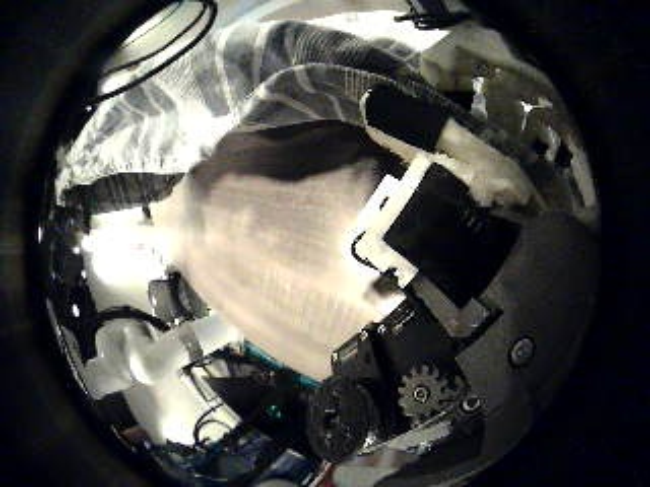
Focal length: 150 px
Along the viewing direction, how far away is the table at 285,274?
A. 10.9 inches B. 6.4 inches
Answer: B
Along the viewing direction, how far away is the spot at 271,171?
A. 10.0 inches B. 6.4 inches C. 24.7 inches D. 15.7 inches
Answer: B
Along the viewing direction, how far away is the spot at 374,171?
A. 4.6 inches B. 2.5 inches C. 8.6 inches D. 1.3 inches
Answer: A
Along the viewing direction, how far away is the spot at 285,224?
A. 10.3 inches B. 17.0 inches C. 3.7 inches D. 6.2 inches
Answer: D
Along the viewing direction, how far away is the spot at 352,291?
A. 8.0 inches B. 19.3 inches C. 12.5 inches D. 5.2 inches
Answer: D
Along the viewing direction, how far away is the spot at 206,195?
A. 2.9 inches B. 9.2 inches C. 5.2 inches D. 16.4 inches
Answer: B
